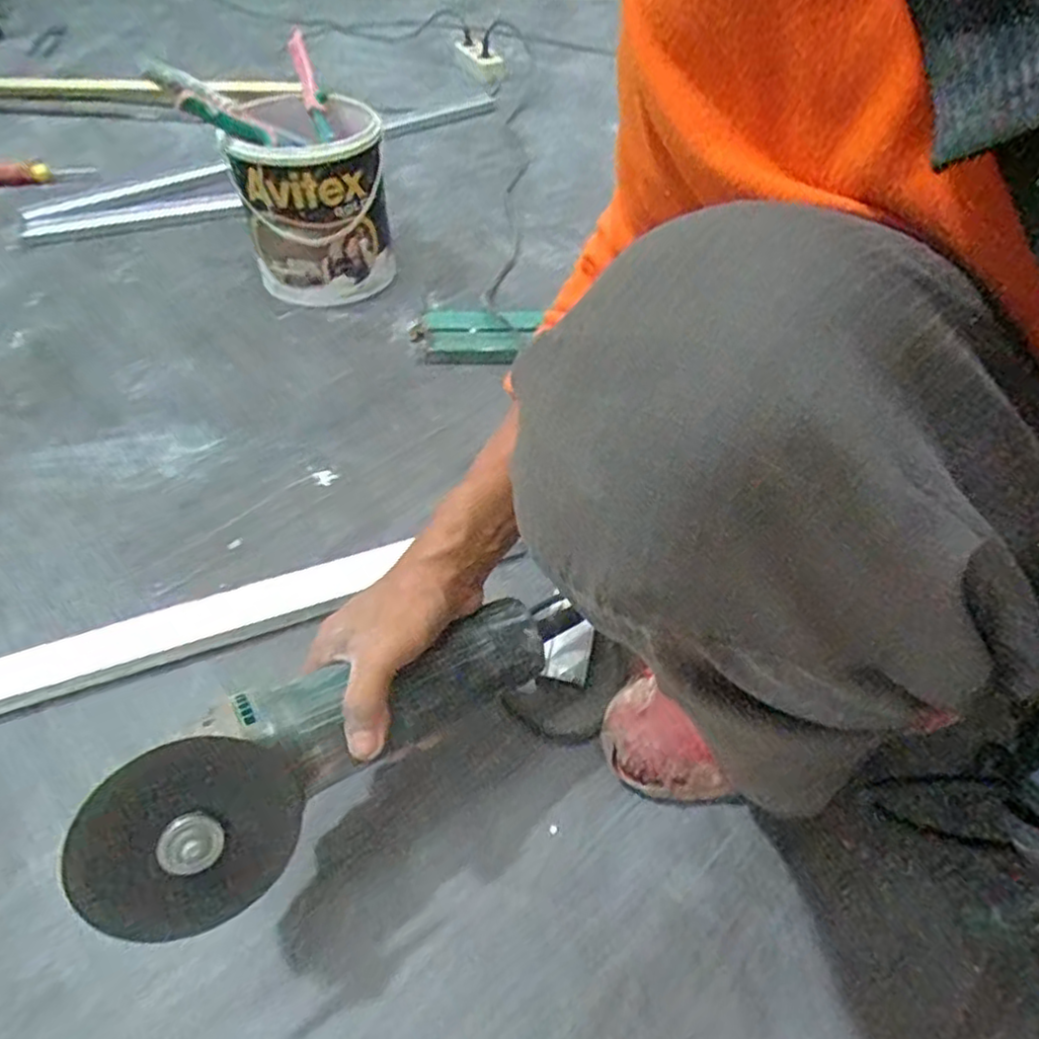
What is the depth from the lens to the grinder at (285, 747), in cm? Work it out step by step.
Edges: (78, 915), (558, 596)
Actual span across the view ≈ 33.5 cm
Apparent span = sqrt((558 - 78)^2 + (915 - 596)^2) = 576 px
Focal length ≈ 690 px
Depth = focal length * actual span / apparent span = 690 * 33.5 / 576 = 40.1 cm
